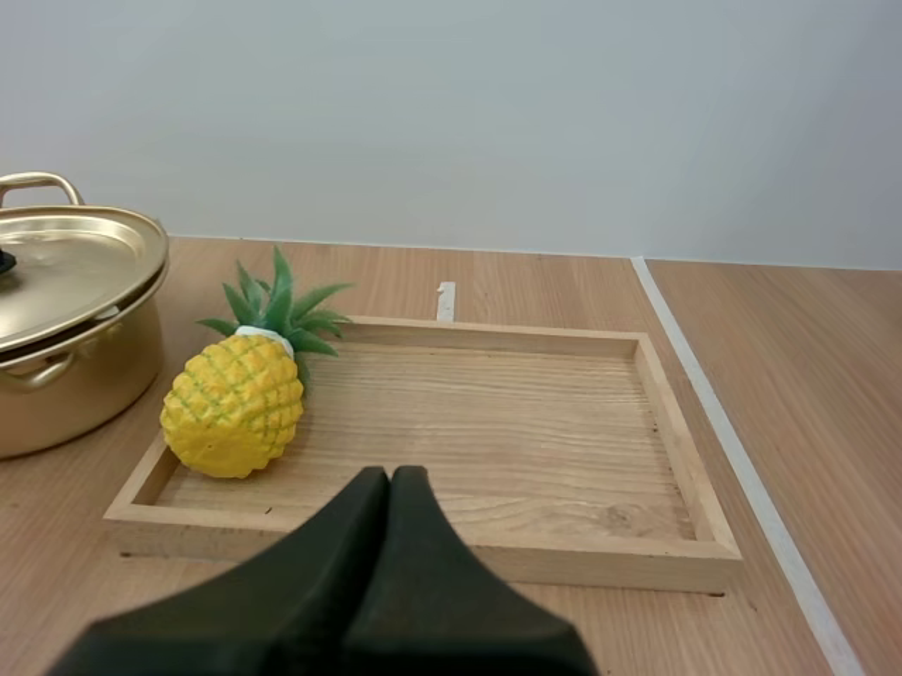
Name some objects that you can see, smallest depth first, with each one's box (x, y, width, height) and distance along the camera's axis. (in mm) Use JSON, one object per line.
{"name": "yellow toy pineapple", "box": [161, 248, 189, 229], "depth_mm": 226}
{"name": "gold metal pot", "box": [0, 173, 168, 285], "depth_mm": 247}
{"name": "wooden tray", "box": [106, 318, 635, 275], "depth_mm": 279}

